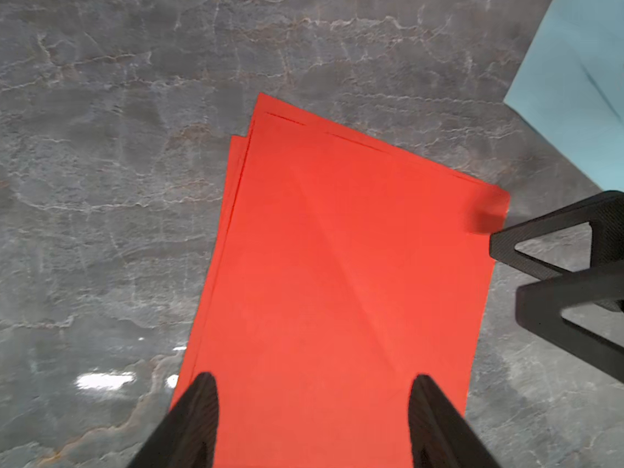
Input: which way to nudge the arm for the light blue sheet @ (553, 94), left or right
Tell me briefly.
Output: The light blue sheet @ (553, 94) lies to the gripper's right.
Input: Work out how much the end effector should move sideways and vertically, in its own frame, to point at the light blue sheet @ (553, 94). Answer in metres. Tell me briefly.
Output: The gripper should go 0.183 metres right and 0.022 metres up.
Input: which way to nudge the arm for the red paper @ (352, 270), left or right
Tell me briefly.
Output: The red paper @ (352, 270) lies to the gripper's right.
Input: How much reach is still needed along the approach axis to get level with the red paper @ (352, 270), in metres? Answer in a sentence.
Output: Moving straight along its axis, the tool tip reaches the level of the red paper @ (352, 270) after 0.125 metres.
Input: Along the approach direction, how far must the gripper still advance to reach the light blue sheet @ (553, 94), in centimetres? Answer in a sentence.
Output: The forward distance from the fingertips along the tool axis to the light blue sheet @ (553, 94) is 21.3 centimetres.
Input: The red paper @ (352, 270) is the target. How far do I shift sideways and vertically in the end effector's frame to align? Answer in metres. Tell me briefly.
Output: The gripper should go 0.028 metres right and 0.062 metres down.
